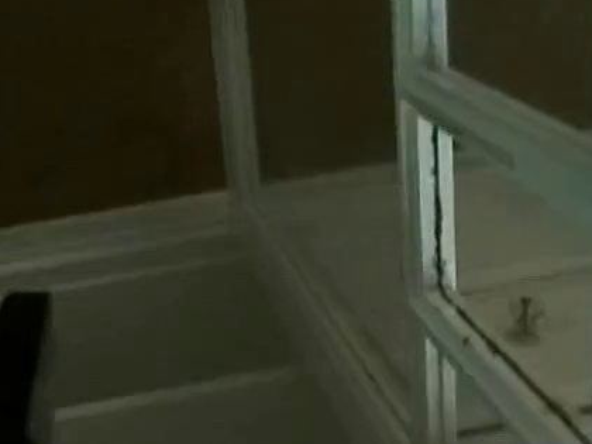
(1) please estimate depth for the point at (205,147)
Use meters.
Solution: 1.273
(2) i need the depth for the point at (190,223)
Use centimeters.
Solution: 125.9
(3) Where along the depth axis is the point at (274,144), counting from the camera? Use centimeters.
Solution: 110.4
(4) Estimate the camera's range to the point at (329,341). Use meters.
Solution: 0.839
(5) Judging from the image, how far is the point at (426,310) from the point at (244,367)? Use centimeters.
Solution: 50.8
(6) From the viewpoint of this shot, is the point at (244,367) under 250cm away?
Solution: yes
